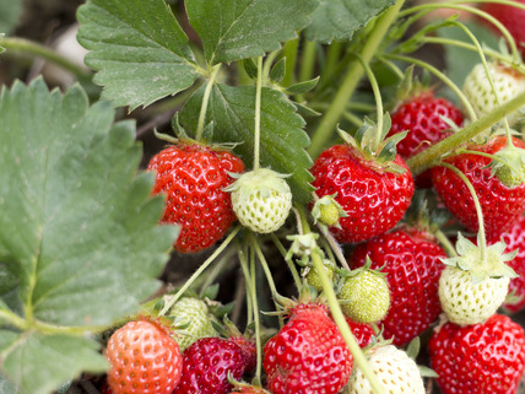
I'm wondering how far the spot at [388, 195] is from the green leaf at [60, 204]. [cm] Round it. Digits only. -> 9
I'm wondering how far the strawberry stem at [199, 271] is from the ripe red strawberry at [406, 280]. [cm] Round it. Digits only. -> 6
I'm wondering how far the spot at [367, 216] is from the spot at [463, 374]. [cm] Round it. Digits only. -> 6
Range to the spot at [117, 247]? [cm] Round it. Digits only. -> 30
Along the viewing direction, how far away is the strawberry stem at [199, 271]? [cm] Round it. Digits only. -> 32
